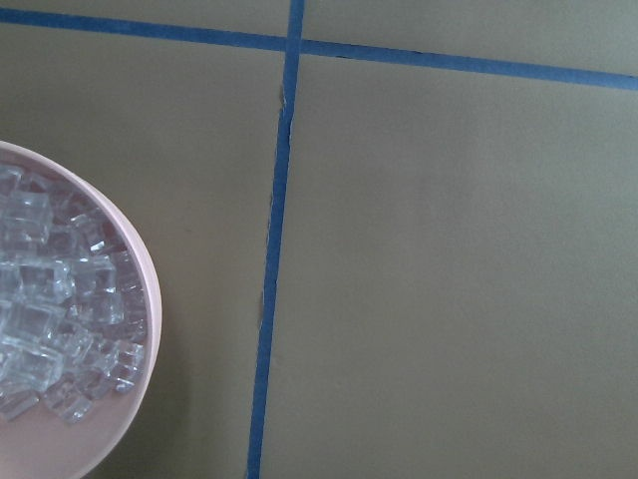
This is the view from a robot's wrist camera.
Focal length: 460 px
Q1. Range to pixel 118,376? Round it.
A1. Close to 29 cm.

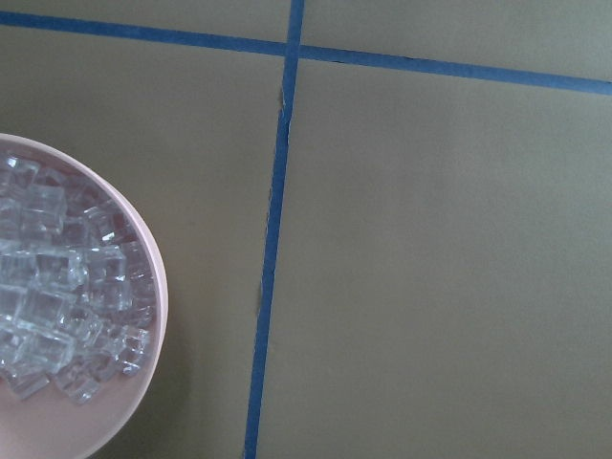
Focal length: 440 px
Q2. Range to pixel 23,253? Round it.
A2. Close to 28 cm.

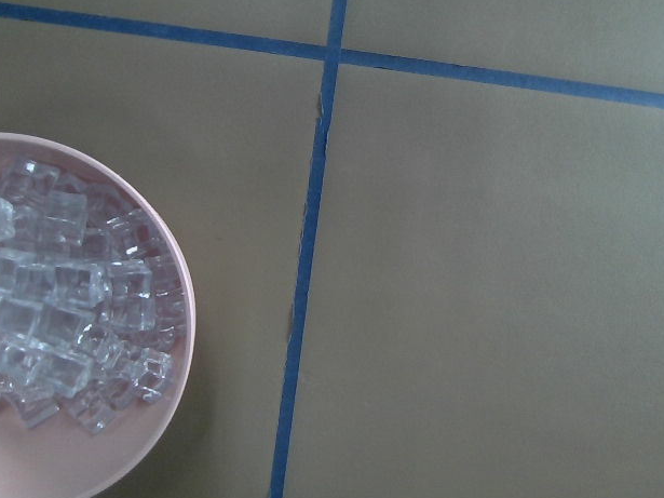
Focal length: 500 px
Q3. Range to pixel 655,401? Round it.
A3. Close to 37 cm.

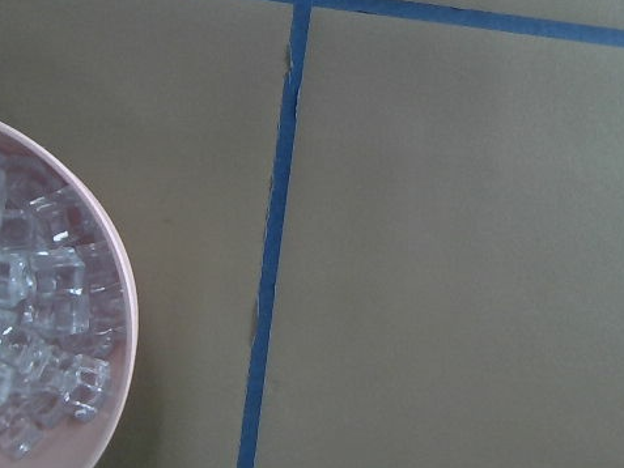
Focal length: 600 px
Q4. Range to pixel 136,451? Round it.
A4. Close to 36 cm.

